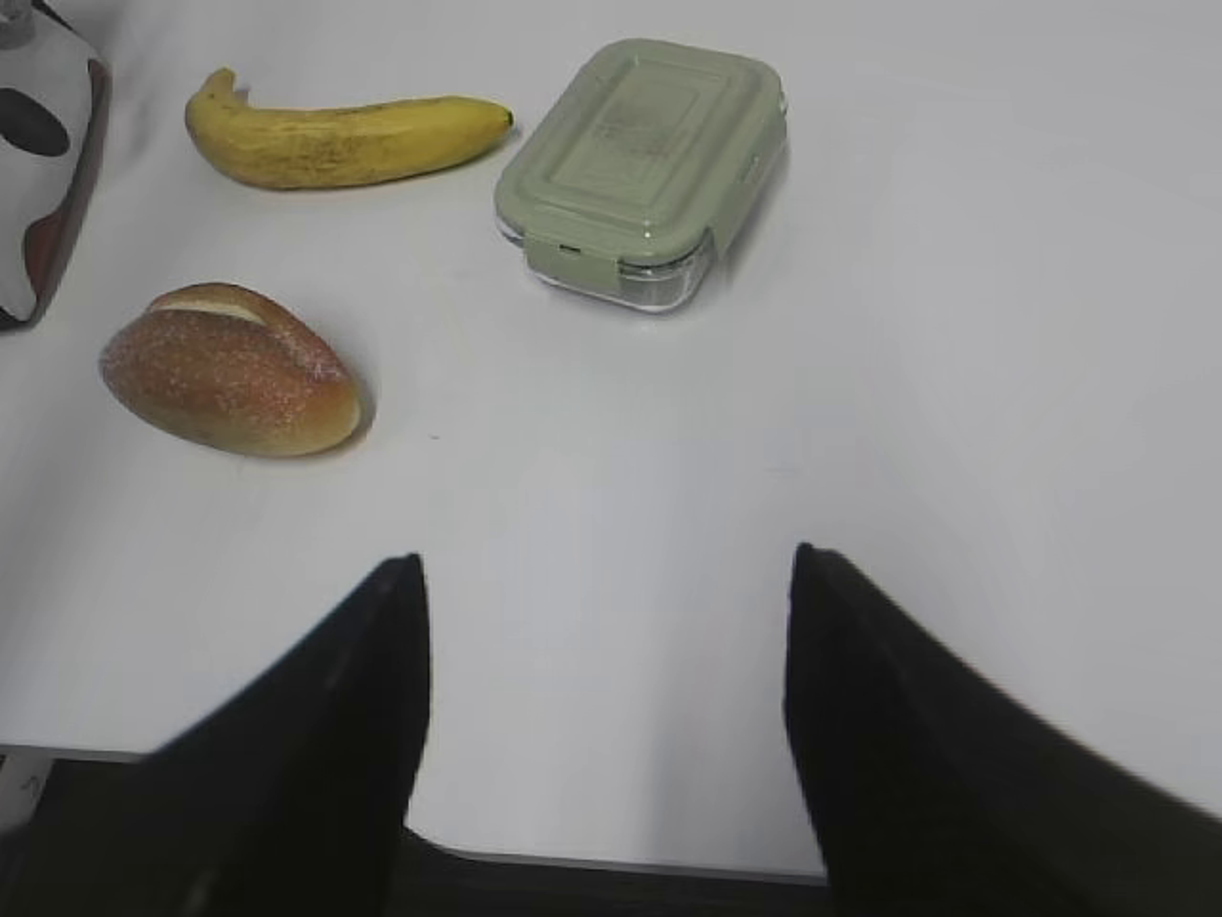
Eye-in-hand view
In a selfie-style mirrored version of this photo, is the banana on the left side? no
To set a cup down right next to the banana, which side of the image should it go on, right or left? left
